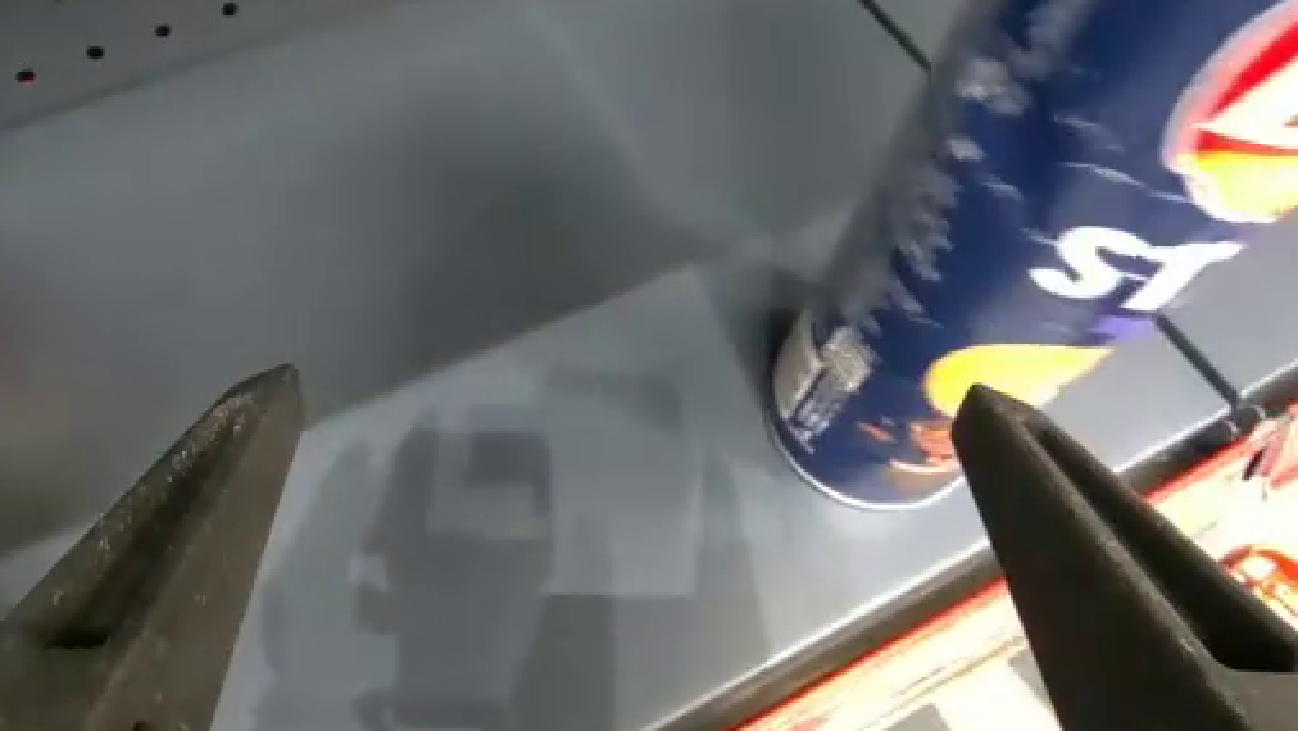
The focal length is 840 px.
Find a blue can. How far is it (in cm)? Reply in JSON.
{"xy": [1153, 109], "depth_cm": 11.4}
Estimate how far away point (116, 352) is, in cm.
26.4
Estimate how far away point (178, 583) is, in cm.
8.8
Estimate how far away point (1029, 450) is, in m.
0.10
